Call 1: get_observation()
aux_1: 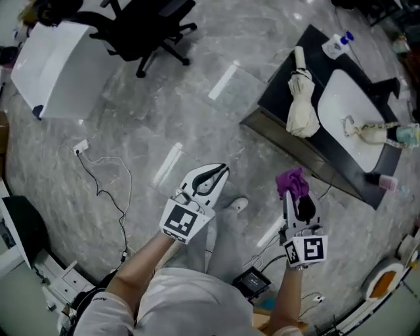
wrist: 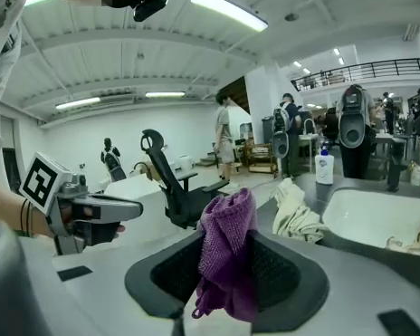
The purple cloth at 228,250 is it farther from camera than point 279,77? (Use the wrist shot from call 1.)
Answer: Nope.
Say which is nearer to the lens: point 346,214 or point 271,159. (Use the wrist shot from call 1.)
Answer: Between point 346,214 and point 271,159, the one that comes first in depth is point 346,214.
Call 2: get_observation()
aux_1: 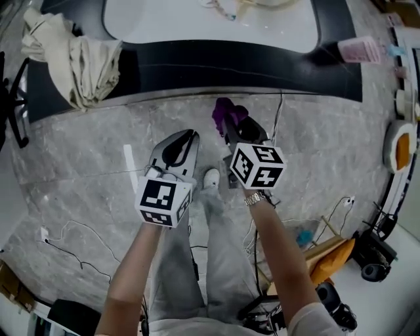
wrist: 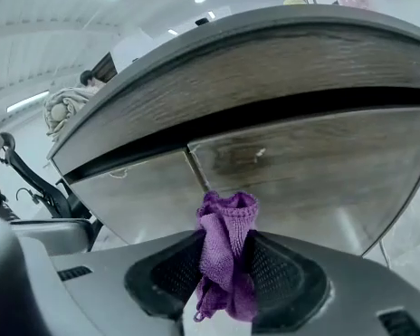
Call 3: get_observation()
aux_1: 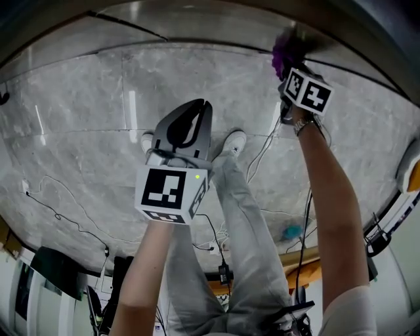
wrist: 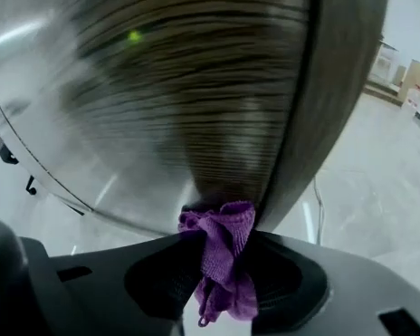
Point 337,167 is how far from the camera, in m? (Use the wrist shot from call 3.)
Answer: Point 337,167 appears at a camera distance of 0.48 m.
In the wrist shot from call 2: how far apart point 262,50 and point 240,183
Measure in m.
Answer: Straight-line distance, point 262,50 to point 240,183: 0.13 m.
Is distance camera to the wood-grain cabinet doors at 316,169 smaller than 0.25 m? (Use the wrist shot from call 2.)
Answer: Yep.
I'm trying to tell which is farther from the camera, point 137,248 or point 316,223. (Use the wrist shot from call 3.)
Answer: Of point 137,248 and point 316,223, the one sitting further away is point 316,223.
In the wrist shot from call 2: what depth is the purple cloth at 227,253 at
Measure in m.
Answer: The purple cloth at 227,253 lies at roughly 0.09 m from the camera.
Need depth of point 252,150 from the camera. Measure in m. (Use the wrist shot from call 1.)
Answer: Point 252,150 sits 3.47 m from the camera.
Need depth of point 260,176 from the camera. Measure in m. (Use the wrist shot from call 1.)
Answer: Looking through the camera, point 260,176 is about 2.85 m away.
